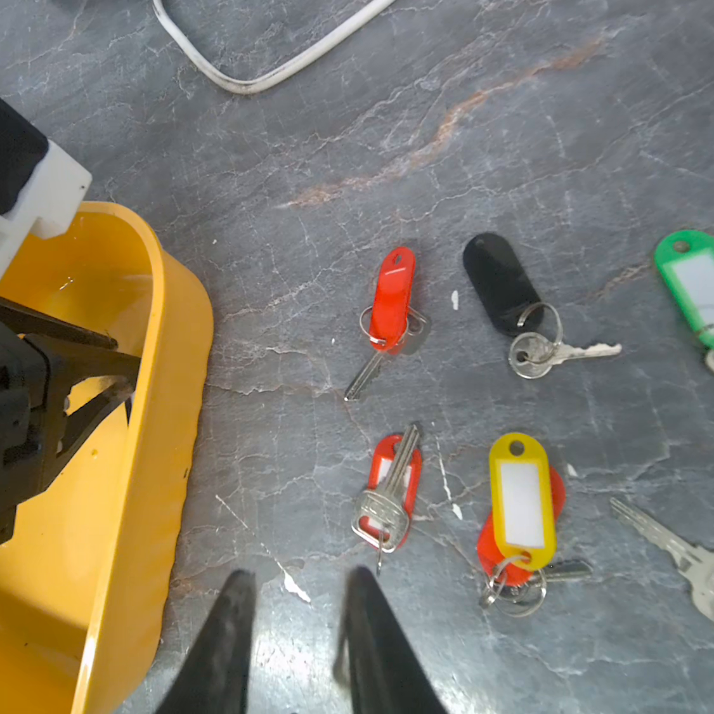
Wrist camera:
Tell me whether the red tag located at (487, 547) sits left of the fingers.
no

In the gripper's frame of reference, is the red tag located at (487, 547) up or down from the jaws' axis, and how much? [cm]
6.6 cm down

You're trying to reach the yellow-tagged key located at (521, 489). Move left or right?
right

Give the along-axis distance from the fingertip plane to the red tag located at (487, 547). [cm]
6.0 cm

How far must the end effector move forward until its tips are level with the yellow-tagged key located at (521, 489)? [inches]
2.7 in

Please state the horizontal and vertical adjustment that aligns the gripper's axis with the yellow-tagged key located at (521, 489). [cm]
8.9 cm right; 4.2 cm down

